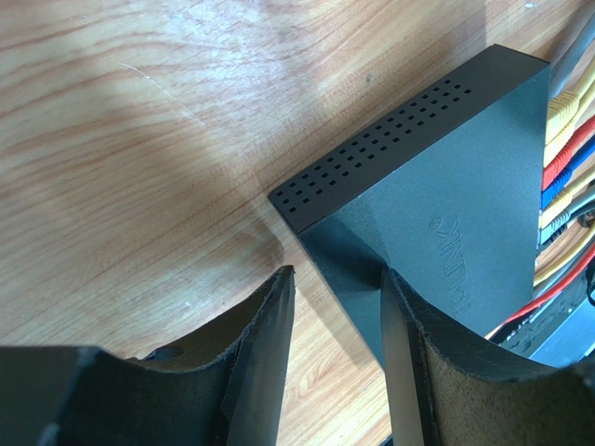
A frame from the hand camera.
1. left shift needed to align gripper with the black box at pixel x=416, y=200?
no
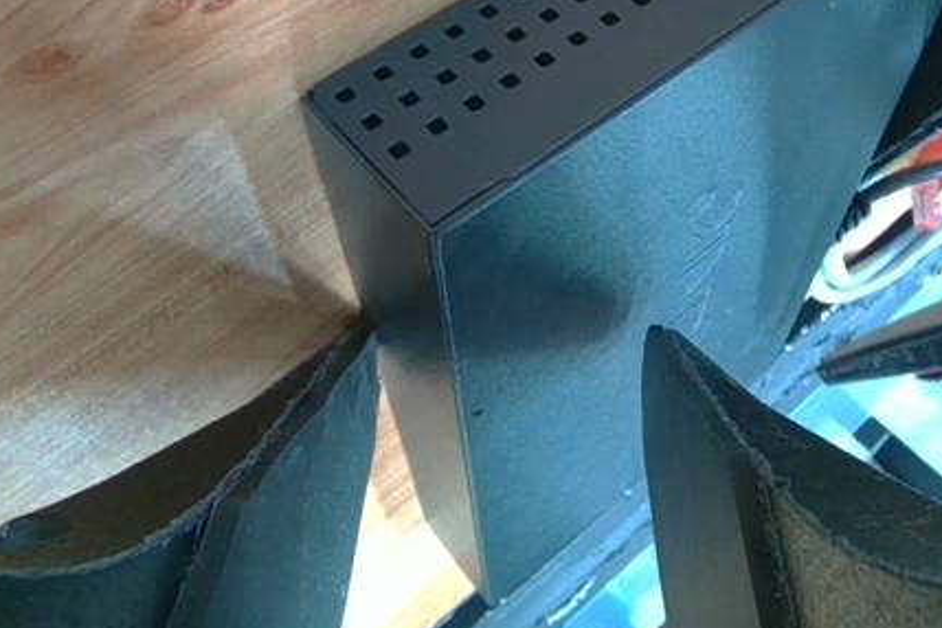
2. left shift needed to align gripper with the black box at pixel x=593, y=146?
no
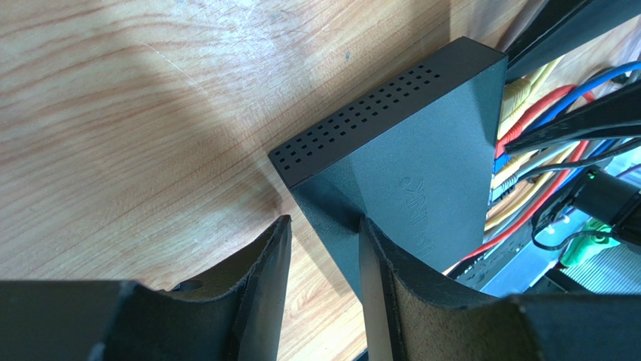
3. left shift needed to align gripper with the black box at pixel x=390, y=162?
no
